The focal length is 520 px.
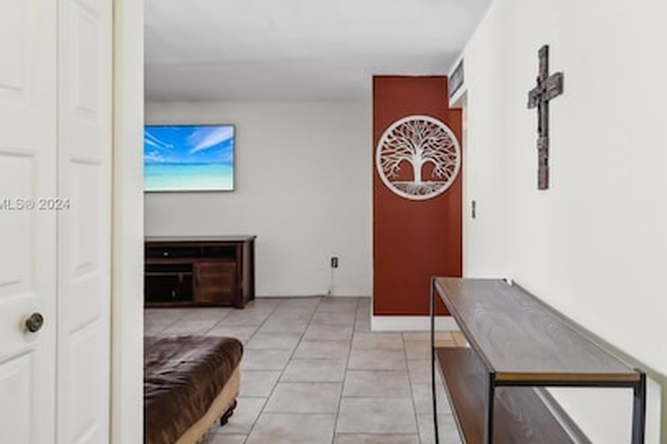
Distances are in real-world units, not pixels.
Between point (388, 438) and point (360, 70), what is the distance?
3.01 metres

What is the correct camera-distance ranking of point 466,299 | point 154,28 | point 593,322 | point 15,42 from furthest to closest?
point 154,28, point 466,299, point 593,322, point 15,42

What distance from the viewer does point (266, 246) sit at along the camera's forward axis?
6317 mm

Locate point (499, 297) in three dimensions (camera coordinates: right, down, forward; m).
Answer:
(0.63, 0.29, 1.92)

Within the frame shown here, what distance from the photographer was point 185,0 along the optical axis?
303cm

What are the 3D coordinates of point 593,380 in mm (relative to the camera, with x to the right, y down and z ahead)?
(565, 344, 1083)

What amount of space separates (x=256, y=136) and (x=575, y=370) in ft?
18.1

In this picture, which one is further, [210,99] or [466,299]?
[210,99]

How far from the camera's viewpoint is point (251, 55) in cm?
413

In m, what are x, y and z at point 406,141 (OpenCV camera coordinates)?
(0.66, -0.72, 4.54)

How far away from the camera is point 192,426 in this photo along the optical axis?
2.32 meters

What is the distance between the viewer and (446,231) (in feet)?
15.0

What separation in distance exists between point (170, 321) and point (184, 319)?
0.40ft

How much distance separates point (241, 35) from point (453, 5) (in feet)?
4.96

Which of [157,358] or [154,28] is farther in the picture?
[154,28]

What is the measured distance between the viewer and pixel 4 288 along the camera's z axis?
1.18 m

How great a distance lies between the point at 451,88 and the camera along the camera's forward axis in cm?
431

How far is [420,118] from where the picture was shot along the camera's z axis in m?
4.51

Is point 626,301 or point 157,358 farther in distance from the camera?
point 157,358

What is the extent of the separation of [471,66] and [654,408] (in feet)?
8.99

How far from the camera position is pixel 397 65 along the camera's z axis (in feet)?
13.8

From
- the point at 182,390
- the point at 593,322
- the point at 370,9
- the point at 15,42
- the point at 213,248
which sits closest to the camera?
the point at 15,42

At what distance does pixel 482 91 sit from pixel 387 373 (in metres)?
1.95
